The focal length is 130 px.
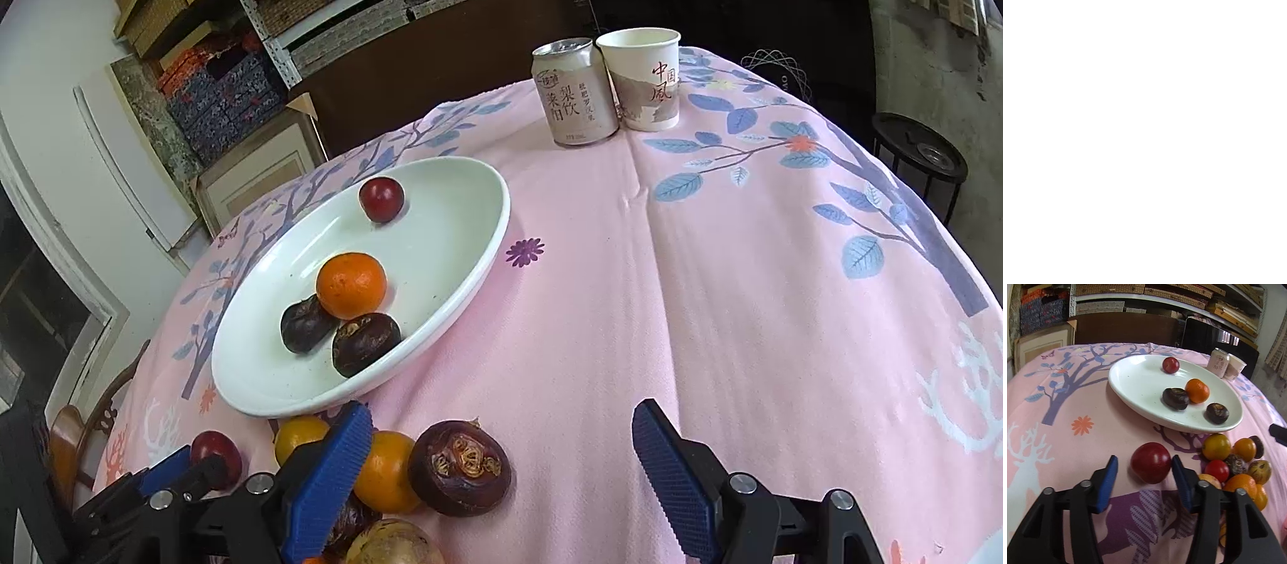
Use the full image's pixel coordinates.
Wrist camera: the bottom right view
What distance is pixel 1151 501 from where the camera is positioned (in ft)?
0.385

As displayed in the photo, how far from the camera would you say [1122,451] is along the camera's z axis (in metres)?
0.151

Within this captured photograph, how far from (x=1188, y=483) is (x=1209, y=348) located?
121.5cm

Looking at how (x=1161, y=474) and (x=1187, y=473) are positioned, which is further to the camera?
(x=1161, y=474)

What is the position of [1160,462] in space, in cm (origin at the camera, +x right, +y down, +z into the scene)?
(1.2, 3.3, 11.0)

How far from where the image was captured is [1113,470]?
0.102 m

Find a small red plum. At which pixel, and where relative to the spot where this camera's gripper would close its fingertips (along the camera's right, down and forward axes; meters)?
(1171, 365), offset (0.060, -0.173, 0.154)

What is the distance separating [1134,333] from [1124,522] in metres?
1.126

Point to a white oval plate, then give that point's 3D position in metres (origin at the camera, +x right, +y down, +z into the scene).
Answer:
(1138,381), at (-0.017, -0.083, 0.251)

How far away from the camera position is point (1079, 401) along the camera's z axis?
19.6 cm

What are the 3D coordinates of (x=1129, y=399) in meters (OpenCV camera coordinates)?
(-0.021, -0.029, 0.154)

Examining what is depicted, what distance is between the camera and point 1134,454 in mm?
121

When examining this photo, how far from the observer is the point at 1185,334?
0.848m

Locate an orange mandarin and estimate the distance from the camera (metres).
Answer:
(1197, 390), 0.206 metres

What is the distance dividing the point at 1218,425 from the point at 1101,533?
210 mm

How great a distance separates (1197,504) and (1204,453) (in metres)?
0.102

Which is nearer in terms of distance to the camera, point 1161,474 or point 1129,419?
point 1161,474

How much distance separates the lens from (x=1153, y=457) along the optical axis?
110 mm

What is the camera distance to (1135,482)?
0.128 meters

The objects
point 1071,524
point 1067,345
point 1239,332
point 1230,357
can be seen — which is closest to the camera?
point 1071,524

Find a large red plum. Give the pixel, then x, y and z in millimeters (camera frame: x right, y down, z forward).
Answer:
(1150,462), at (3, 33, 109)
